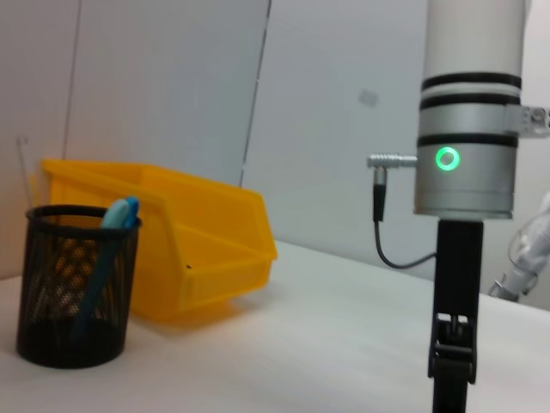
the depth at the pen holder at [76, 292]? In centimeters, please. 37.3 cm
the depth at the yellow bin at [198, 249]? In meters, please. 0.596 m
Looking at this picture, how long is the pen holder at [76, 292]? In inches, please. 5.1 in
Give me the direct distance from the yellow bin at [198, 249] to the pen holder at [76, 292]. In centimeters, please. 23.0 cm
